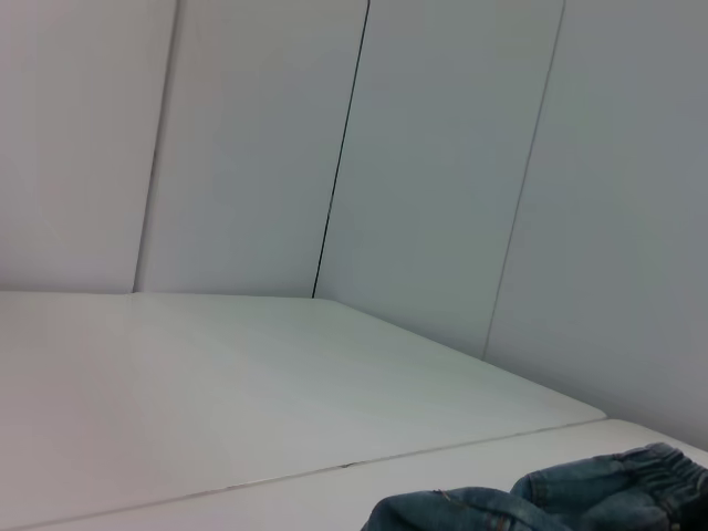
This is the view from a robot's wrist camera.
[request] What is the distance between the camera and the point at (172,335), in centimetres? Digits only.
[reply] 86
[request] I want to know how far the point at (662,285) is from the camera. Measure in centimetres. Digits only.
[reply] 90
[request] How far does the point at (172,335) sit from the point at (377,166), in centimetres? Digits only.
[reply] 55
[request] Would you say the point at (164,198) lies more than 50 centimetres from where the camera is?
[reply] yes
